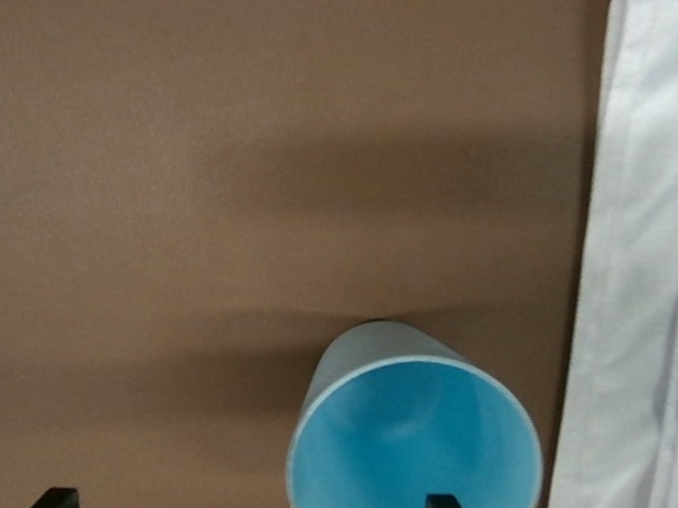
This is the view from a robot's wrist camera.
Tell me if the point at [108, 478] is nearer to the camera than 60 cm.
Yes.
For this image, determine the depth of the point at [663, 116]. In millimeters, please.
243 mm.
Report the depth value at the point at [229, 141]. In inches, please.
9.4 in.
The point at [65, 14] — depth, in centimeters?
22.8 cm.
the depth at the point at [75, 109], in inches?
9.2 in.
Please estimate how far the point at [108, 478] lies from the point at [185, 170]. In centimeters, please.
14.4 cm.
